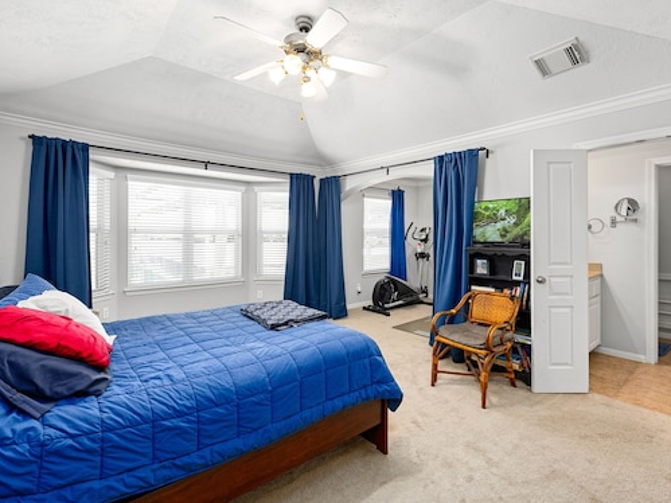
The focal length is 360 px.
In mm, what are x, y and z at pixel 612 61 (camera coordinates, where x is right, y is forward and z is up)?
(2126, 2574, 1459)

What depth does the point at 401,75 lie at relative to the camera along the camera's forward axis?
3452 millimetres

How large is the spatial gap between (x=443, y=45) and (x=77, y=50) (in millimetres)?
2858

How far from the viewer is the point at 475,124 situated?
371cm

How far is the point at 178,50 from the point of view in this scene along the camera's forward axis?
321cm

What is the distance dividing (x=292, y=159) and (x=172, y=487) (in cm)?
453

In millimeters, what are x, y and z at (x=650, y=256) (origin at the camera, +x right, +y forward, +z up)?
(3298, 3538, -47)

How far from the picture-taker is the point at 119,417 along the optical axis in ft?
4.82

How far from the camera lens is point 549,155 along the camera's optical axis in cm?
297

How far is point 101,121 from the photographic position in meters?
3.91

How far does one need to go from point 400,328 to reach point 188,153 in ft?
11.9

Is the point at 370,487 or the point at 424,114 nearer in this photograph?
the point at 370,487

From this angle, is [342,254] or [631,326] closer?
[631,326]

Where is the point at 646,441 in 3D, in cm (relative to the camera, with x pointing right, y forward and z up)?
(202, 222, -123)

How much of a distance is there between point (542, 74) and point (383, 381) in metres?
2.80

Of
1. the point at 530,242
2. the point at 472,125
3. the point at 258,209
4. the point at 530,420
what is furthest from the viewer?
the point at 258,209

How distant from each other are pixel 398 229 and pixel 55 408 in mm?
6143

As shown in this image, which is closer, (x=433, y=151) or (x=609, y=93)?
(x=609, y=93)

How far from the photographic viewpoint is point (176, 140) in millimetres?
4460

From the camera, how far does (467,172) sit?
380 cm

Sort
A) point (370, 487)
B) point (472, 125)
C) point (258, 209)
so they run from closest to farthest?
1. point (370, 487)
2. point (472, 125)
3. point (258, 209)

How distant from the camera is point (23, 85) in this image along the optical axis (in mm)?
3231

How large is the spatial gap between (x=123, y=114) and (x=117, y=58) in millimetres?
830
